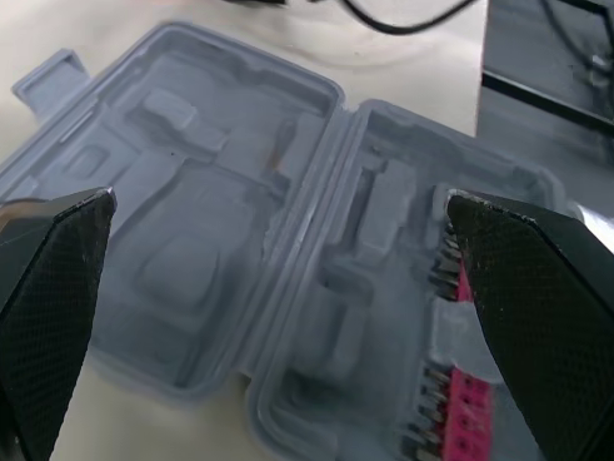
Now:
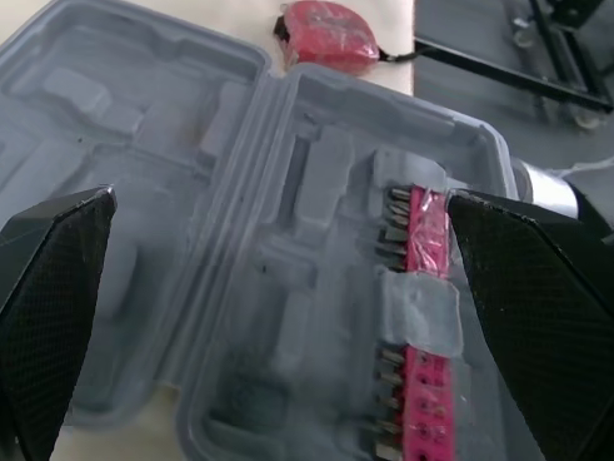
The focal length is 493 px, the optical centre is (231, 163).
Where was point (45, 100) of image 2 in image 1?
[145, 117]
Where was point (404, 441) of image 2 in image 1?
[444, 451]
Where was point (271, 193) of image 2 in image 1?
[338, 217]
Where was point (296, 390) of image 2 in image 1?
[349, 393]
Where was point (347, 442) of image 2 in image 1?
[391, 445]
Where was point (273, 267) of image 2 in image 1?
[335, 283]
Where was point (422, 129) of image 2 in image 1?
[482, 170]
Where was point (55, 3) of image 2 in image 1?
[156, 29]
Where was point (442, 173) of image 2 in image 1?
hidden
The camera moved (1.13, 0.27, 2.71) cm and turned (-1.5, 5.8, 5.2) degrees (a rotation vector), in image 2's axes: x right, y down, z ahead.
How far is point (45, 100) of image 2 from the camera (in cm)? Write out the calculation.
Match in image 1: (145, 117)
Lens distortion: small
Corrected for the turn = (145, 117) rotated by (1.5, -5.8, -5.2) degrees = (88, 113)
Parallax in x = 88 - 45 = 43 px
Pixels from centre = 88 - 231 = -143 px
Depth = (focal length * move right - pixels from centre * move ahead) / parallax = (493 * 1.13 - (-143) * 2.71) / 43 = (557.09 - (-387.53)) / 43 = 944.62 / 43 = 22.0 cm
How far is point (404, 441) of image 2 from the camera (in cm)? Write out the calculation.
Match in image 1: (444, 451)
Lens distortion: too large to triangulate
Estimated depth ≈ 14.6 cm
